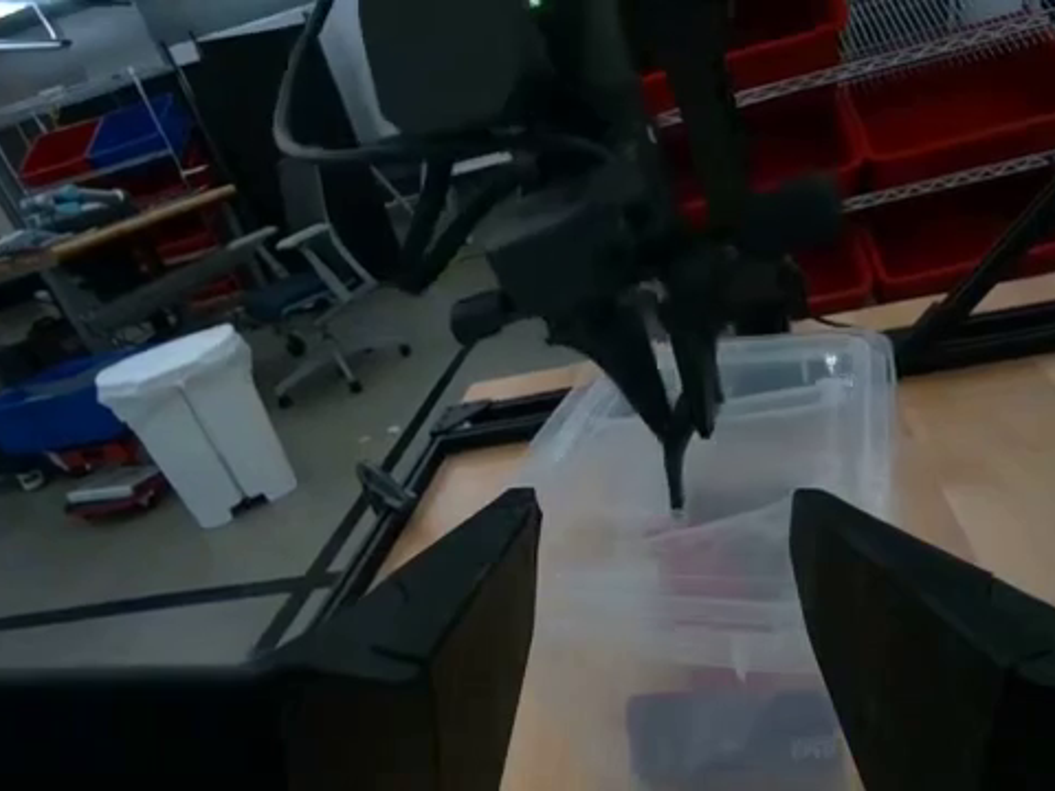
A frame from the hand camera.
Operator: Next: overall length of the bin seen at 181,394.
Robot: ~0.59 metres.
Operator: What's the depth of the bin seen at 181,394 in this frame?
Robot: ~2.27 metres.
